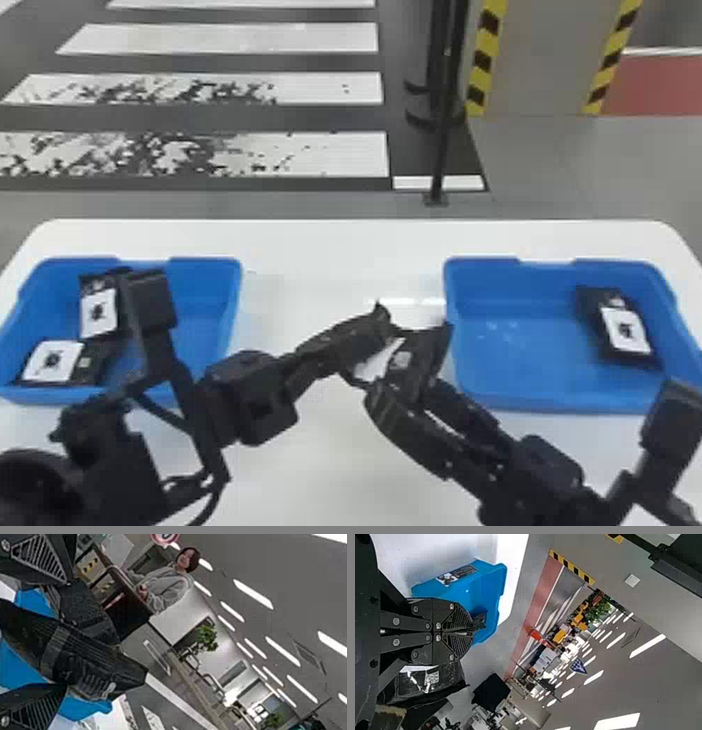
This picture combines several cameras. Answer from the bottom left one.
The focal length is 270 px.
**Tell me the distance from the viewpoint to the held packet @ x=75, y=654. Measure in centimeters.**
It's about 20.0 centimeters away.

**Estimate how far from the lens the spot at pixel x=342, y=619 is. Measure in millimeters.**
It's roughly 3799 millimeters from the lens.

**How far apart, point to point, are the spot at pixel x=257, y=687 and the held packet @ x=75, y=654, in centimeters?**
That's roughly 865.1 centimeters.

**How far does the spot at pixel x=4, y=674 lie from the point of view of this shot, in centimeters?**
I'd estimate 40.0 centimeters.

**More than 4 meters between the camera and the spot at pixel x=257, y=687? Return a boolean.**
true

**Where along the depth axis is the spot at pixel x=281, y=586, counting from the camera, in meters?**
4.645 meters from the camera.

